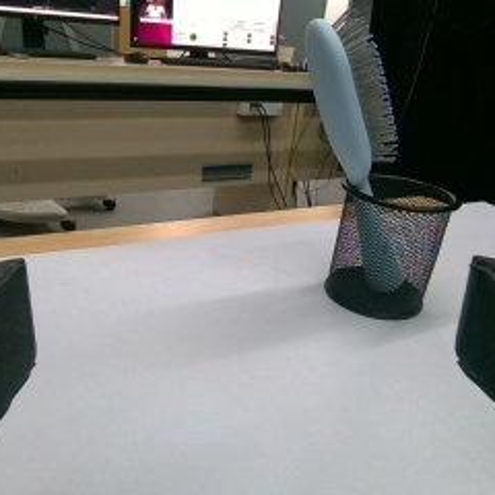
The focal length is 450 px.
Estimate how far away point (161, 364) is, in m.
0.294
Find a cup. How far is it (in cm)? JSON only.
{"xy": [394, 221], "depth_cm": 32.8}
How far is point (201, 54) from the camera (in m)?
1.825
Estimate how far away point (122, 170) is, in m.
1.539
